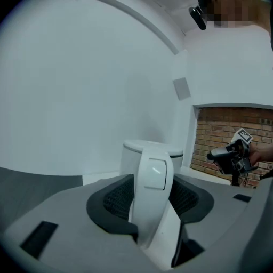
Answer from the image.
<question>Give the depth of the handle at pixel (152, 197) relative to the camera. Use cm.</question>
<answer>about 6.8 centimeters</answer>
<question>For my depth test, please say which of the surface at (188, 118) and the surface at (109, 67) is the farther object.</question>
<answer>the surface at (188, 118)</answer>
<question>How far would I have to move to get from the surface at (115, 150) to the handle at pixel (152, 197) in a straight line (cm)?</question>
<answer>about 41.1 centimeters</answer>
<question>So how far away from us is the surface at (82, 152) in this picture (cm)?</question>
<answer>about 36.0 centimeters</answer>
<question>Along the viewing direction, how far away is the surface at (160, 88) (cm)?</question>
<answer>about 59.8 centimeters</answer>
